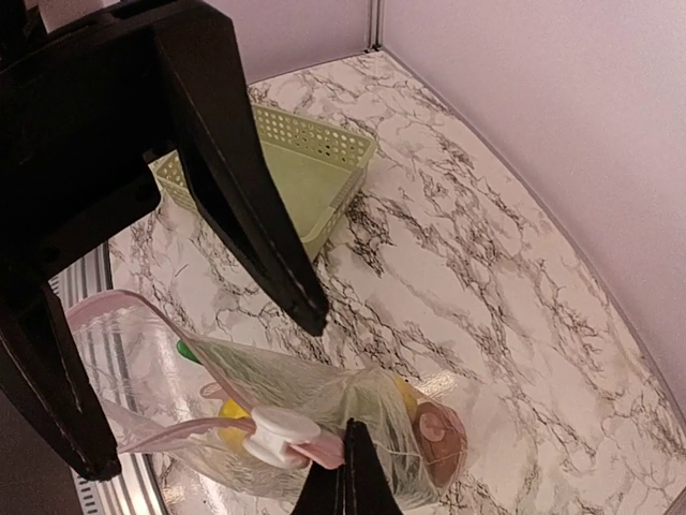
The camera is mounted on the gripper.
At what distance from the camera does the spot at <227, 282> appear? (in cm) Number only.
51.1
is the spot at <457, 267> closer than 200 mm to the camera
No
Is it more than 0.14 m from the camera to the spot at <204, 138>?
No
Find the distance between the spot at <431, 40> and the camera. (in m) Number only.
0.691
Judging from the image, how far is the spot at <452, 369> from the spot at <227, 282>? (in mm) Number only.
328
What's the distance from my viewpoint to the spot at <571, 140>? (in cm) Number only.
48.4
